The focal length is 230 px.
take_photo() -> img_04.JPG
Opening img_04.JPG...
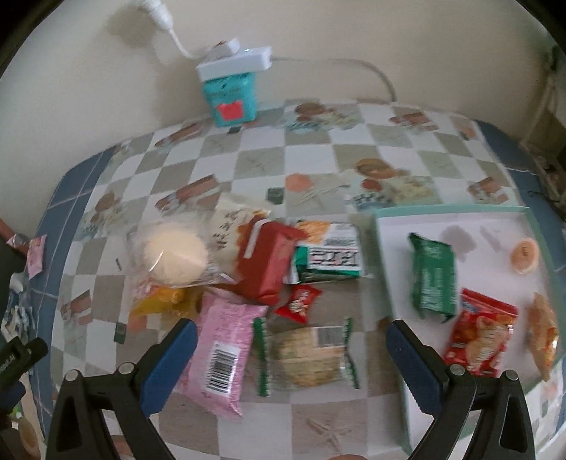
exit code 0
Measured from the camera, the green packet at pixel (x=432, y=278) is 0.160 m away.
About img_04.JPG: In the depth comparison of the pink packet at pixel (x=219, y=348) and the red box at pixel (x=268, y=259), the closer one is the pink packet.
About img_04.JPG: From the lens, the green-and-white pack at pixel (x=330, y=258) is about 0.183 m away.
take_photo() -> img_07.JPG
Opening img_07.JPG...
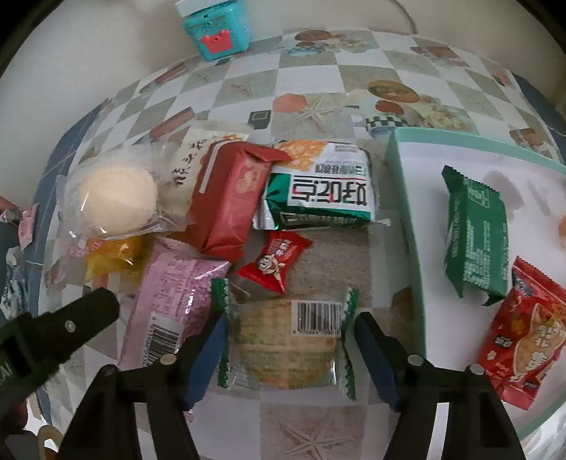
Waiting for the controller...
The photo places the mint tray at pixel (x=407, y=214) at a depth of 0.106 m.
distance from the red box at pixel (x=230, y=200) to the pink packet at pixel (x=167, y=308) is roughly 0.065 m
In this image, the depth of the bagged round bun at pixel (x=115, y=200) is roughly 0.100 m.
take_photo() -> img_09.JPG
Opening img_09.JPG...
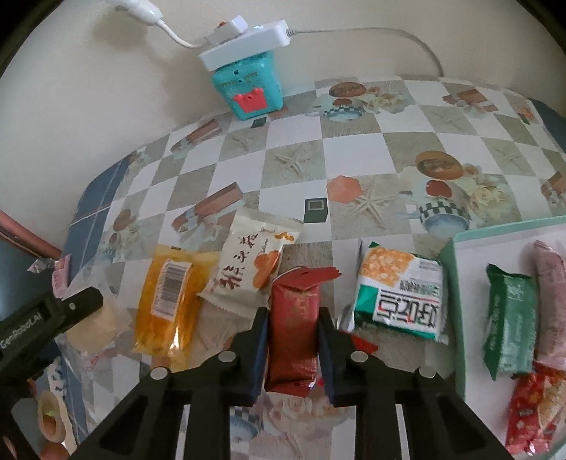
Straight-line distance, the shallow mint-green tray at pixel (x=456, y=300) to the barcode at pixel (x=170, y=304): 0.203 m.
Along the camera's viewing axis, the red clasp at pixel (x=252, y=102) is 0.268 m out.
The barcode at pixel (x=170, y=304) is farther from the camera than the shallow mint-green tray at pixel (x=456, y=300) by 0.049 m.
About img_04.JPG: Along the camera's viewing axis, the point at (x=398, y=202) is 0.236 m out.
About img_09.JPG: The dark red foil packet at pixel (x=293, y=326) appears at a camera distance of 0.098 m.
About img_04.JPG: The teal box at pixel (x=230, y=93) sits 0.295 m from the camera.
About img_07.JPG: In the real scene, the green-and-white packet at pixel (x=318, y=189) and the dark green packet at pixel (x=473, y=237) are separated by 0.092 m, point to point.
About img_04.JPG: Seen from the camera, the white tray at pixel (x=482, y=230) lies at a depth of 0.204 m.
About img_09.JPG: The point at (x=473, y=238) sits 0.119 m from the camera.
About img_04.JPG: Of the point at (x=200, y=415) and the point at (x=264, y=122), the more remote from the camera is the point at (x=264, y=122).
